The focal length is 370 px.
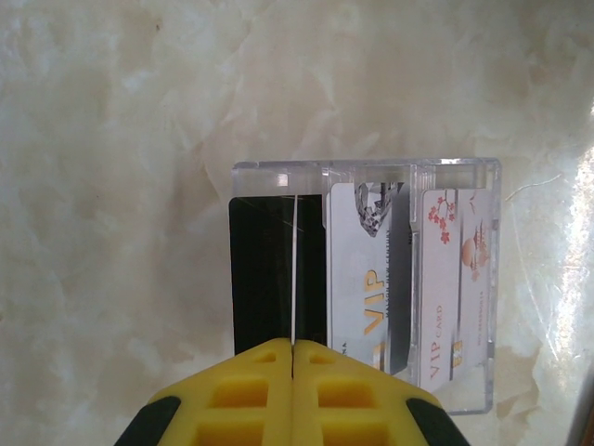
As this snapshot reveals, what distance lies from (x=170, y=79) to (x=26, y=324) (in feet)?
0.577

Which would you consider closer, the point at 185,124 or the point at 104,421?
the point at 185,124

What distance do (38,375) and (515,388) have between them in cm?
28.1

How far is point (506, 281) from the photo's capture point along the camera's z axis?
7.25 inches

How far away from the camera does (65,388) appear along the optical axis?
8.95 inches

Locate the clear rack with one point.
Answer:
(371, 170)

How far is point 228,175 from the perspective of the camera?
0.198 m

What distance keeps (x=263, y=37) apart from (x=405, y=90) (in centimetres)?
7.8

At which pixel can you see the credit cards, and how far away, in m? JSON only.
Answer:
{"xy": [357, 279], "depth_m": 0.146}

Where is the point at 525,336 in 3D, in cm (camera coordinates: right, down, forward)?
(12.1, 5.7, 18.6)

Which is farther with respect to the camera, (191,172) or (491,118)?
(191,172)

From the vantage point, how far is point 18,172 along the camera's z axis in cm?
21.6

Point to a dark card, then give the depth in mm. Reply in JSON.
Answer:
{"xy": [264, 269], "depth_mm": 135}

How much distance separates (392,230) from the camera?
15.6 cm

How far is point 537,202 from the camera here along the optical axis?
178mm

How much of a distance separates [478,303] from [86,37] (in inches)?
9.83

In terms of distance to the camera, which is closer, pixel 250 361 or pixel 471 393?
pixel 250 361

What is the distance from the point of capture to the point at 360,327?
0.487 ft

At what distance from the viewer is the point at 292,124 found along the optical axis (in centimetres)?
19.1

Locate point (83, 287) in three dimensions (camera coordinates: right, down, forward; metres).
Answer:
(-0.125, 0.037, 0.218)
